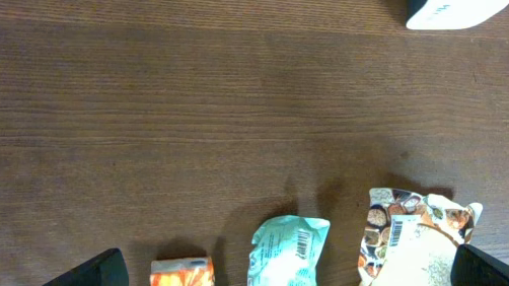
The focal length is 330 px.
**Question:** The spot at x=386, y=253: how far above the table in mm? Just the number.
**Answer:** 52

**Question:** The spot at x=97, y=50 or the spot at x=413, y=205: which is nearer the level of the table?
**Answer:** spot at x=97, y=50

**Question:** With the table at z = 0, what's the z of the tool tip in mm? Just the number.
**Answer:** 222

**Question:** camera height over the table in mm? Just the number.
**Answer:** 313

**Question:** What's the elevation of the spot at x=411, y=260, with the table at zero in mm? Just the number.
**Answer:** 24

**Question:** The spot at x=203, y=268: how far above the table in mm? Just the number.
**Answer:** 23

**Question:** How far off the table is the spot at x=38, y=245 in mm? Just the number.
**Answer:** 0

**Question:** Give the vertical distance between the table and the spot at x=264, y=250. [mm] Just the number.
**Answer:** 33

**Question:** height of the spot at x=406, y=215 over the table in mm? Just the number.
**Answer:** 42

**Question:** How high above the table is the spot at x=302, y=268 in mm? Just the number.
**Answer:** 35

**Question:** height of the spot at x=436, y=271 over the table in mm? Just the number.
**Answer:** 29

